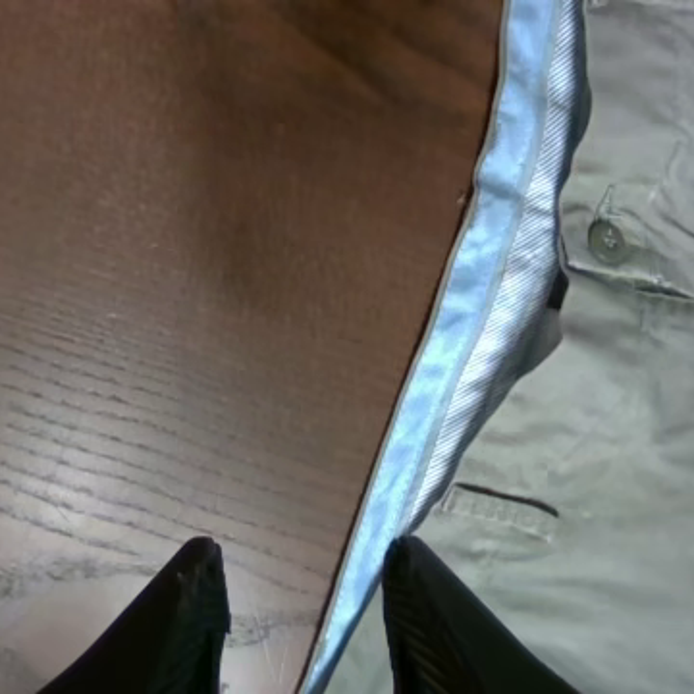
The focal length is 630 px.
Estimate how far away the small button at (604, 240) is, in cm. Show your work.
Physical size ≈ 1.9 cm
Edges: (590, 226), (624, 261)
Size in the image = √((624 − 590)² + (261 − 226)²) = 49 px
Depth = focal length × physical size / size in the image = 630 × 1.9 / 49 = 24.4 cm
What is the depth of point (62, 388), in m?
0.213
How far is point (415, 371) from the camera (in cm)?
23.3
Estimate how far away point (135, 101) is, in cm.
20.3
